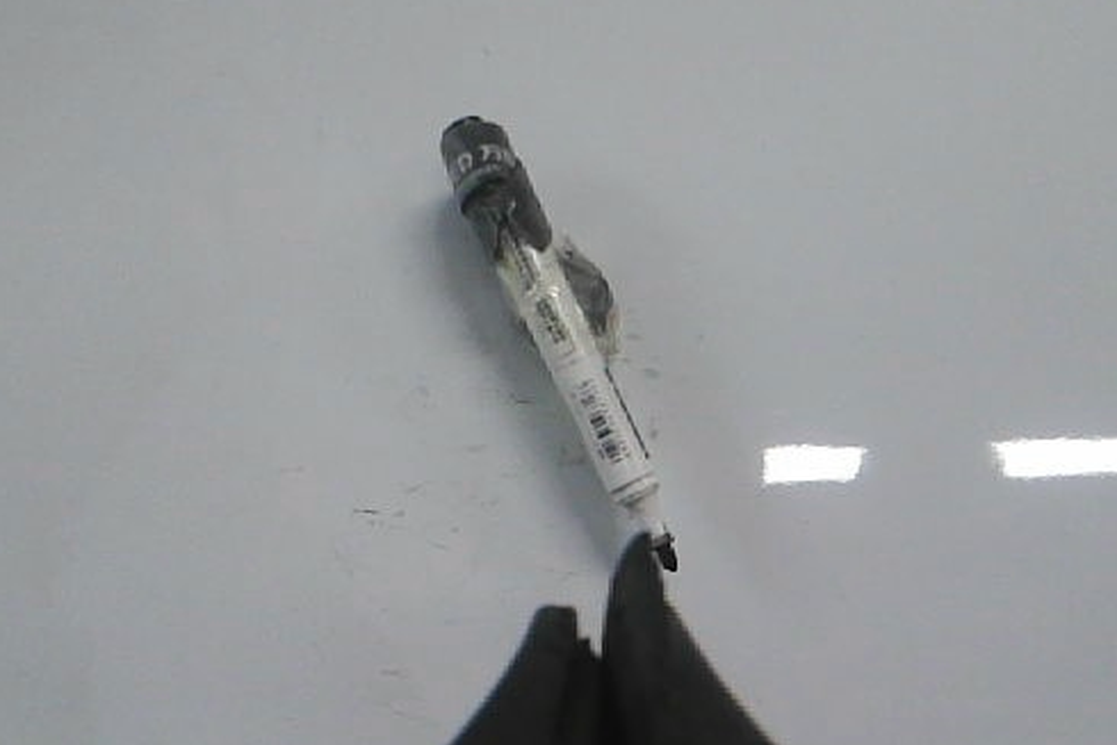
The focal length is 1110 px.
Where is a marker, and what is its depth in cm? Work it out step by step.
Location: (559, 297)
Edges: (465, 116), (657, 486)
Span in the image = √((657 − 465)² + (486 − 116)²) = 417 px
Physical span ≈ 11.6 cm
Depth = focal length × physical span ÷ span in the image = 1110 × 11.6 ÷ 417 = 30.9 cm
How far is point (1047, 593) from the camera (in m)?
0.32
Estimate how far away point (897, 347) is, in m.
0.33
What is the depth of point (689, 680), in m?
0.10
